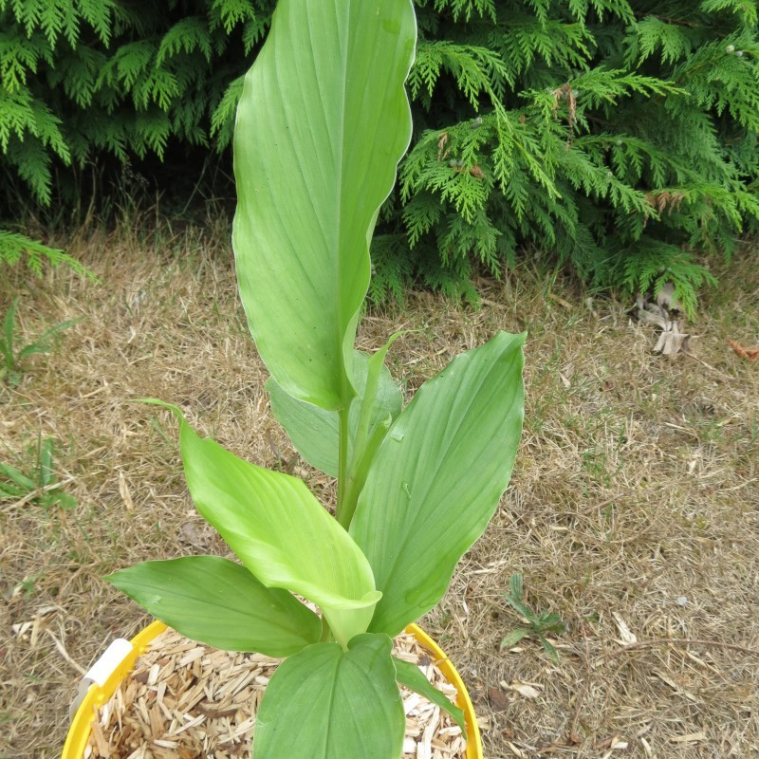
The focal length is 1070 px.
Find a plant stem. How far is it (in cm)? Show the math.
Pixel: (342, 464)
Endpoints: (342, 526), (344, 404)
Span in pixels = √((344 − 342)² + (526 − 404)²) = 122 px
Physical span ≈ 7.9 cm
Depth = focal length × physical span ÷ span in pixels = 1070 × 7.9 ÷ 122 = 69.3 cm
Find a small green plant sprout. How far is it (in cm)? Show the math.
Pixel: (531, 620)
Endpoints: (509, 581), (558, 662)
Span in pixels = √((558 − 509)² + (662 − 581)²) = 95 px
Physical span ≈ 9.0 cm
Depth = focal length × physical span ÷ span in pixels = 1070 × 9.0 ÷ 95 = 101.4 cm
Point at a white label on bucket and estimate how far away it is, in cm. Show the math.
Pixel: (108, 661)
Endpoints: (92, 680), (127, 640)
Span in pixels = √((127 − 92)² + (680 − 640)²) = 53 px
Physical span ≈ 3.8 cm
Depth = focal length × physical span ÷ span in pixels = 1070 × 3.8 ÷ 53 = 76.7 cm
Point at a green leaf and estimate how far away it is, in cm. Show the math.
Pixel: (441, 477)
Endpoints: (373, 631), (504, 332)
Span in pixels = √((504 − 373)² + (631 − 332)²) = 326 px
Physical span ≈ 20.8 cm
Depth = focal length × physical span ÷ span in pixels = 1070 × 20.8 ÷ 326 = 68.3 cm
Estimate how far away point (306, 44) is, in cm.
62.6
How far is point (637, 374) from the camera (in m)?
1.279
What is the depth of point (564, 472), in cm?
114.4
